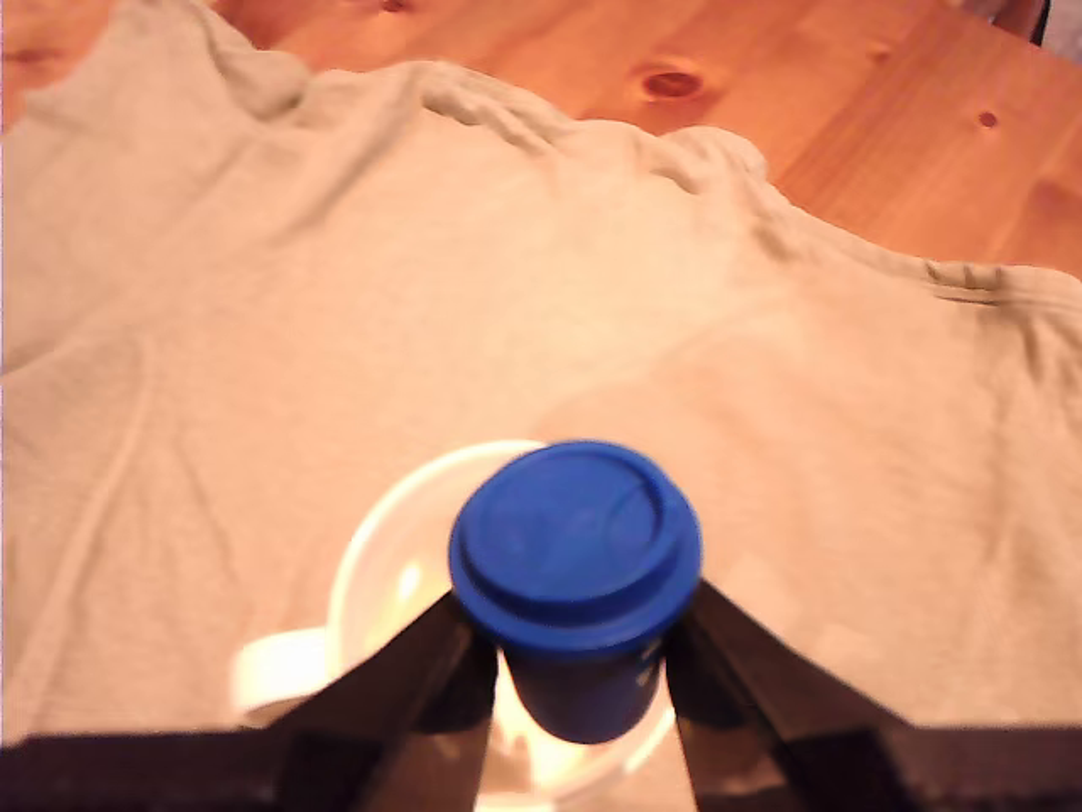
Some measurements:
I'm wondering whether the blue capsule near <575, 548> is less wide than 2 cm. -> no
